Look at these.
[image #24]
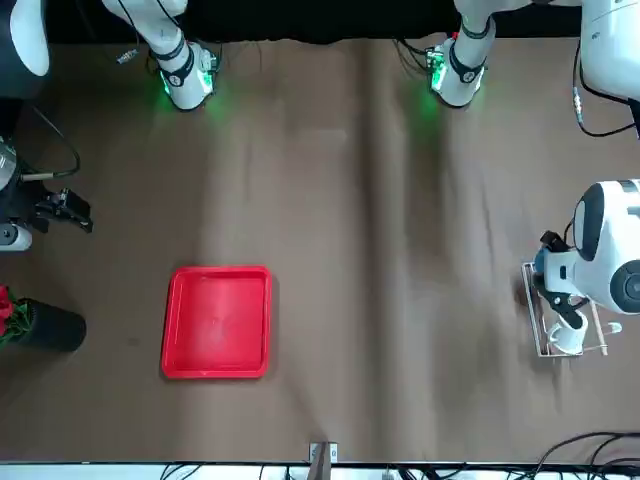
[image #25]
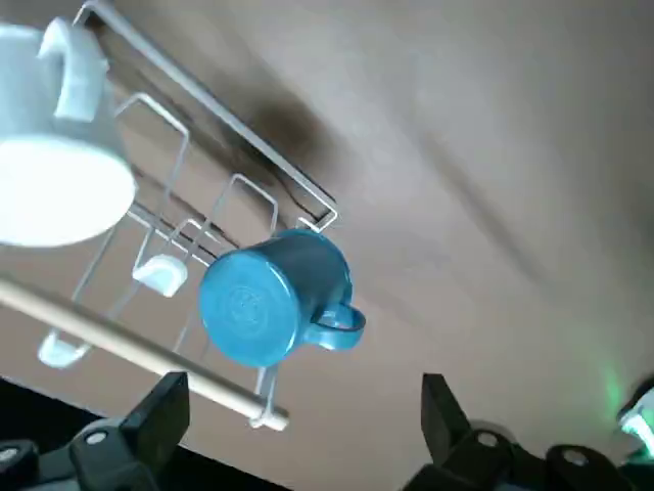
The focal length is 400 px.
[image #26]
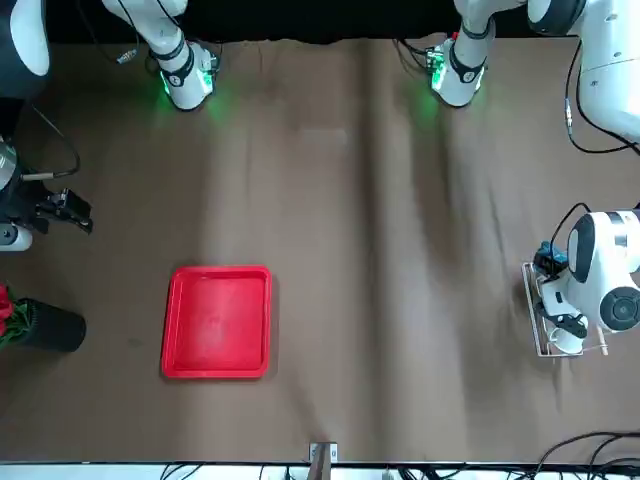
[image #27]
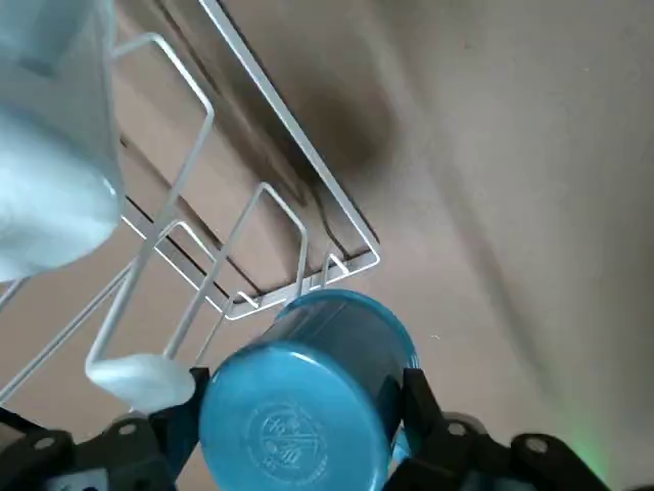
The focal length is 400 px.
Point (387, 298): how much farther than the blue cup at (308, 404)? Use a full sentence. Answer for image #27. Point (387, 298) is more remote from the camera than the blue cup at (308, 404) by 0.177m.
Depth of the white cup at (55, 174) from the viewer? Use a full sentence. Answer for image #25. The z-distance from the camera to the white cup at (55, 174) is 0.153m.
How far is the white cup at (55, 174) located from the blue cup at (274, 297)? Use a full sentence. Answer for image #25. In the real scene, the white cup at (55, 174) and the blue cup at (274, 297) are separated by 0.106m, point to point.
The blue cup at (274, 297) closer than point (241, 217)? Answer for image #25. yes
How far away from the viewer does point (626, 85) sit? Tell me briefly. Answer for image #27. The distance from the camera to point (626, 85) is 0.190m.
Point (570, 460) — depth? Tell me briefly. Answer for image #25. In camera coordinates, point (570, 460) has a depth of 0.088m.
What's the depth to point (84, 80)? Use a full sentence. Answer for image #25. From where the picture was taken, point (84, 80) is about 0.150m away.
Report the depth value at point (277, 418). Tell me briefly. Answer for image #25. Point (277, 418) sits 0.236m from the camera.
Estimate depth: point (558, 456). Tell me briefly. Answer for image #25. Point (558, 456) is at a depth of 0.090m.
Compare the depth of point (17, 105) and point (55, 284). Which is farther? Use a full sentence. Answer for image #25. Of the pair point (17, 105) and point (55, 284), the one farther out is point (55, 284).
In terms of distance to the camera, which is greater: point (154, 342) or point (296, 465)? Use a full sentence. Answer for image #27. Seen from the camera, of point (154, 342) and point (296, 465) the further one is point (154, 342).
